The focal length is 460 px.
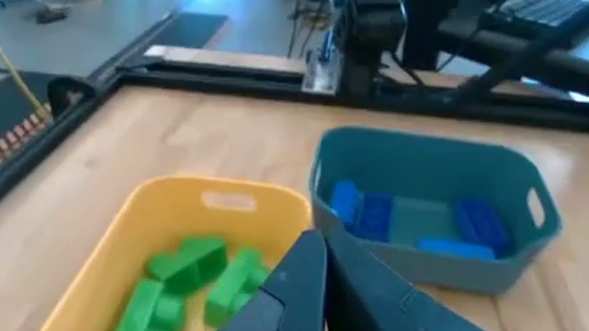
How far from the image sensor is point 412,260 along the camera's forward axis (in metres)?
0.383

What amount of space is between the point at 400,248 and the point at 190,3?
4.192 m

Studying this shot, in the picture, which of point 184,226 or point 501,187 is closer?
point 184,226

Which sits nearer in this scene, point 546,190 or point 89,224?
point 546,190

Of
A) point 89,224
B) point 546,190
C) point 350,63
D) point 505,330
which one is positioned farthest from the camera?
point 350,63

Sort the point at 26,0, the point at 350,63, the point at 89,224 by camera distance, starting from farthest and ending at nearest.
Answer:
the point at 26,0 → the point at 350,63 → the point at 89,224

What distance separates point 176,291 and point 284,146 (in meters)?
0.277

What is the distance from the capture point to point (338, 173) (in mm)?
487

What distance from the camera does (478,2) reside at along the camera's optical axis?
2.931ft

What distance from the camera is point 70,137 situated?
58.3 centimetres

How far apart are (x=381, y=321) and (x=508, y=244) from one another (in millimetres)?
415

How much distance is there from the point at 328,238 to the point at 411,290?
0.028 meters

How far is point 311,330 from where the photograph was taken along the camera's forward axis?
0.062 metres

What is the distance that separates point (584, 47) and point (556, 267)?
19.08 inches

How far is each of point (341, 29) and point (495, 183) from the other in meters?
0.317

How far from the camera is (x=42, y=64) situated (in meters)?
2.899

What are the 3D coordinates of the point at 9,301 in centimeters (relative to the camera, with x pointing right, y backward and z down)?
(-23.6, -36.7, 11.3)

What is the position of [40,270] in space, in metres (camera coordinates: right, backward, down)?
(-0.226, -0.399, 0.093)

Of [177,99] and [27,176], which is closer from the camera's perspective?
[27,176]

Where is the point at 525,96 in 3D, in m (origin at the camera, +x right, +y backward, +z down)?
(0.357, -0.726, -0.107)

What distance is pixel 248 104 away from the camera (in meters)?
0.691

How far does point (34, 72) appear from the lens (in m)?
2.809

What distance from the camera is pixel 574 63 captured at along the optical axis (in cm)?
73.4
